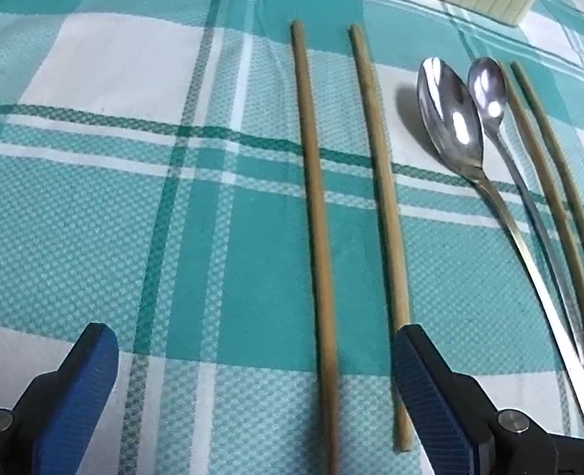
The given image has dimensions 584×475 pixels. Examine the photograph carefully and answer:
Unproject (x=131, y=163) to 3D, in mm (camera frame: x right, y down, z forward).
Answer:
(-64, -29, 168)

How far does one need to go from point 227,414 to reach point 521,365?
0.404ft

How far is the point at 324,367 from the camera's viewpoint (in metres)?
0.145

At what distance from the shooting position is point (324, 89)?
0.715ft

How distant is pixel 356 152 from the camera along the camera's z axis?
201mm

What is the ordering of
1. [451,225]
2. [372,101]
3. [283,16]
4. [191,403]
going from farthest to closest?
[283,16] > [372,101] > [451,225] > [191,403]

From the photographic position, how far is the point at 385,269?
173mm

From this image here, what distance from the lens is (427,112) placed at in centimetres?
20.7

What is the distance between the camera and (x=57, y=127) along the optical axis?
0.166m

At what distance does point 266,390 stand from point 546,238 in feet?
0.536

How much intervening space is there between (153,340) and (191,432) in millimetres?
32

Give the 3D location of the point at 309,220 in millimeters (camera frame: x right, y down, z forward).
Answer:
(7, -7, 175)

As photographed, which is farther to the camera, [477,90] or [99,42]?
[477,90]

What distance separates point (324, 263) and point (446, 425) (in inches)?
3.45

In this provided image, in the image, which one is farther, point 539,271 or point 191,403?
point 539,271

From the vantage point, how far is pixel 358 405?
14.3cm

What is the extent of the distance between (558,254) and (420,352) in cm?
15.2

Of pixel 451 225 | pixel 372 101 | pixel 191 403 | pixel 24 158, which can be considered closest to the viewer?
pixel 191 403

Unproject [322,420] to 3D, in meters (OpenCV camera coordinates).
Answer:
(0.011, 0.060, 0.138)

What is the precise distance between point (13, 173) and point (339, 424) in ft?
0.506

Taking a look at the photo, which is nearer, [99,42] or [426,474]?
[426,474]

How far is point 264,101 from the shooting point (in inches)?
8.01

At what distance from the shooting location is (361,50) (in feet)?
0.777
